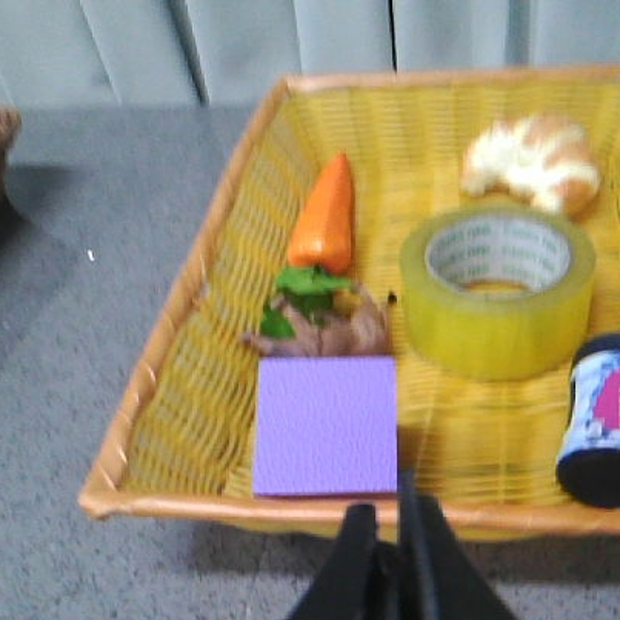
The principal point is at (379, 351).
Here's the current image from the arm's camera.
Roughly where is the small jar relative to the camera, in m? Use x right, y down, z forward for the axes and give x, y, z. Answer: (0.100, 0.049, 0.327)
Where would the tape be in the camera's coordinate system (x right, y down, z forward)? Give x, y, z in m. Answer: (0.072, -0.009, 0.397)
